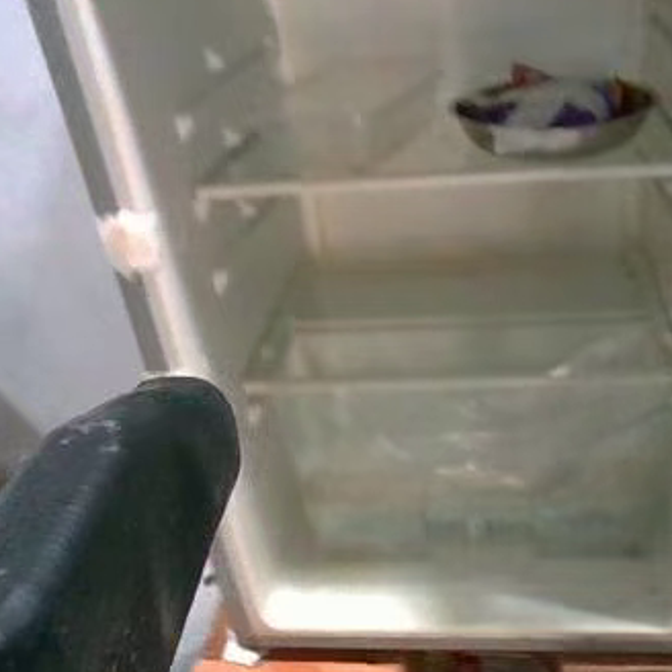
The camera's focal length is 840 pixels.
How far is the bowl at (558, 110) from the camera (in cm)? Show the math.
True span ~ 15.3 cm
Opposite edges: (451, 110), (650, 110)
Span in the image = 650 - 451 = 199 px
Distance = focal length * true span / span in the image = 840 * 15.3 / 199 = 64.6 cm
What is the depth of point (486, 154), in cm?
62.8
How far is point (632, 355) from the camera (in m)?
0.713
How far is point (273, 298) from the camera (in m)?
0.835
